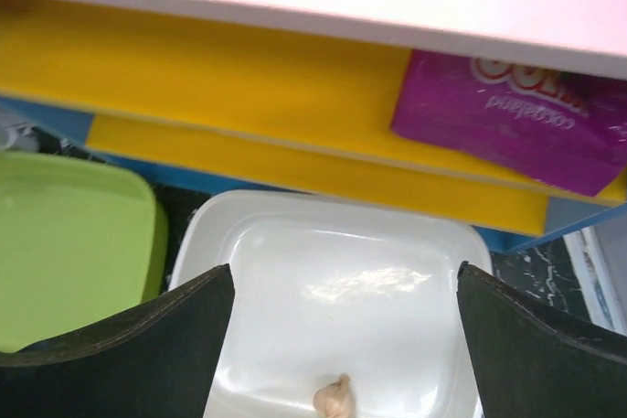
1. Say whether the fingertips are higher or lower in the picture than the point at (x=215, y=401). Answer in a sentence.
The fingertips are higher in the picture.
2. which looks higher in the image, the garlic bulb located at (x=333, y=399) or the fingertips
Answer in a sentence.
In the image, the fingertips appear higher than the garlic bulb located at (x=333, y=399).
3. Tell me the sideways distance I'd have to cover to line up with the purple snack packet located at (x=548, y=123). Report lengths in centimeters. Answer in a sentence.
Centering the tool tip on the purple snack packet located at (x=548, y=123) calls for a sideways translation of 10.3 cm to the right.
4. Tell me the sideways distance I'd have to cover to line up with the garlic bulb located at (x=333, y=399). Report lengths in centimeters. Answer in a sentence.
Centering the tool tip on the garlic bulb located at (x=333, y=399) calls for a sideways translation of 1.5 cm to the left.
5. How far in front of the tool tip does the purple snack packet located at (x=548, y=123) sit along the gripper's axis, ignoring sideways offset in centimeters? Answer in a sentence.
The purple snack packet located at (x=548, y=123) lies ahead of the gripper tips, along the gripper axis, by 8.2 cm.
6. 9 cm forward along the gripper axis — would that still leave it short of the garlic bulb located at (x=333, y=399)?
No.
